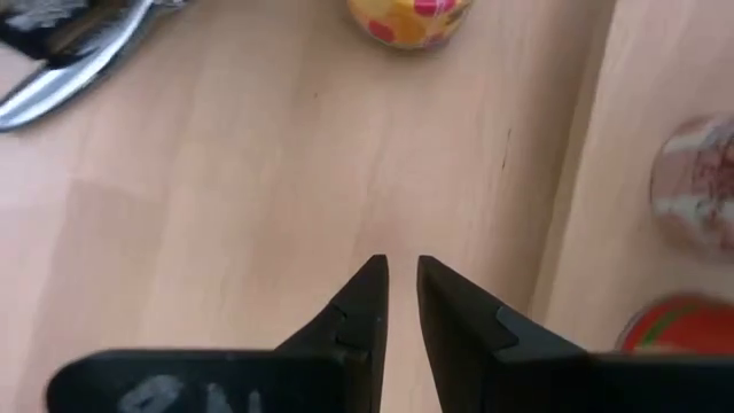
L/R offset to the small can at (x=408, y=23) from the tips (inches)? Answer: 0.3 to the right
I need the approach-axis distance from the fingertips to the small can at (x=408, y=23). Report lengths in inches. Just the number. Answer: 2.9
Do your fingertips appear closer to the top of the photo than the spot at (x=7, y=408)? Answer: yes
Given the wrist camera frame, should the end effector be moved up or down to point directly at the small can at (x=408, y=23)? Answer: up
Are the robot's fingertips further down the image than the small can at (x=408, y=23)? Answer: yes
